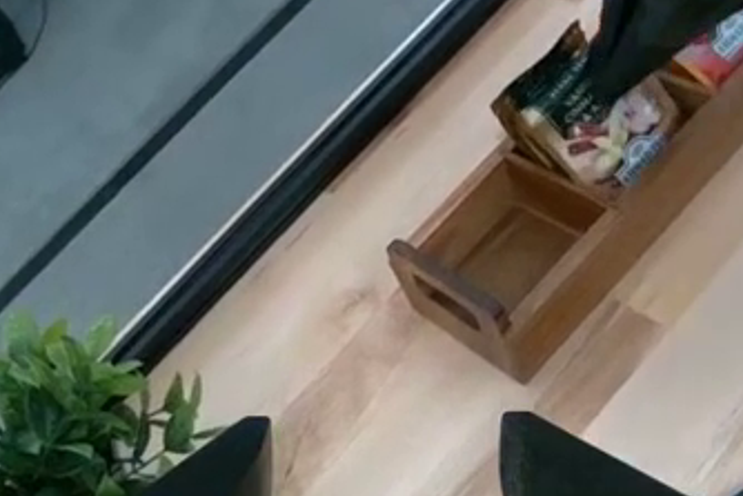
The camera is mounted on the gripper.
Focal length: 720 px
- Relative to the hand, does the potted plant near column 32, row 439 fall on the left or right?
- left
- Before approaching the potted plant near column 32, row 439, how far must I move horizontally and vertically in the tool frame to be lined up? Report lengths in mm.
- left: 129 millimeters; down: 88 millimeters
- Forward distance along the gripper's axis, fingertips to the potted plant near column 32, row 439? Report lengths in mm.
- 162 millimeters
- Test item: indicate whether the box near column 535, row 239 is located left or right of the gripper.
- right
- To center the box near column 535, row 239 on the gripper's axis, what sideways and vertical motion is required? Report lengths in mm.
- right: 101 millimeters; down: 33 millimeters
